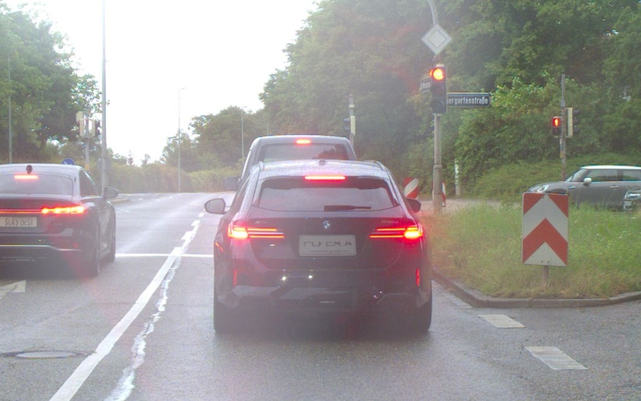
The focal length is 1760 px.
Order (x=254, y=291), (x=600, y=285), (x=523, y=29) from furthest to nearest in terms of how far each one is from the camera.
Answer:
(x=523, y=29)
(x=600, y=285)
(x=254, y=291)

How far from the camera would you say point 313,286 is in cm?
1447

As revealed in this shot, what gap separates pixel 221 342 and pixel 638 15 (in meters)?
48.0

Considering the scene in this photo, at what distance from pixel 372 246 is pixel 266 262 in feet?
2.90

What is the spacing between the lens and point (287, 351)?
47.0ft

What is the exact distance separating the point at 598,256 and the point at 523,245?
2.57 metres

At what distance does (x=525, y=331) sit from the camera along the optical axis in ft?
51.1

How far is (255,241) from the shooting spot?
47.5 feet

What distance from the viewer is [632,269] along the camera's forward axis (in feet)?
62.4

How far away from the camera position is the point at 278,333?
1470 centimetres

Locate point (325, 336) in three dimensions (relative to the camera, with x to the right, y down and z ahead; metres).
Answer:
(0.04, 1.17, 15.22)

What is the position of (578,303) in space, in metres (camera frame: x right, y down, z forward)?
(2.63, 1.04, 17.94)

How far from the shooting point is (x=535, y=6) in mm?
68776

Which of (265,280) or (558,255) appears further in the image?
(558,255)

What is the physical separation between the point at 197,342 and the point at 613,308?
16.6 ft

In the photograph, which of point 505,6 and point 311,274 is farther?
point 505,6

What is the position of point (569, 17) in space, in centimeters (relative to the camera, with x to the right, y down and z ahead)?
(954, -696, 6742)

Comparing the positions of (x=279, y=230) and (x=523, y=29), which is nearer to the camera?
(x=279, y=230)

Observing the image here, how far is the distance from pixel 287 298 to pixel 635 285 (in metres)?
5.50

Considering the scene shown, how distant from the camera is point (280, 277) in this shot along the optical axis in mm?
14438

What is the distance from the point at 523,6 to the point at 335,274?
59.5 meters

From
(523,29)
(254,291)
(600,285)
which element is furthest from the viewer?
(523,29)

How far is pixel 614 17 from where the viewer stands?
68832mm
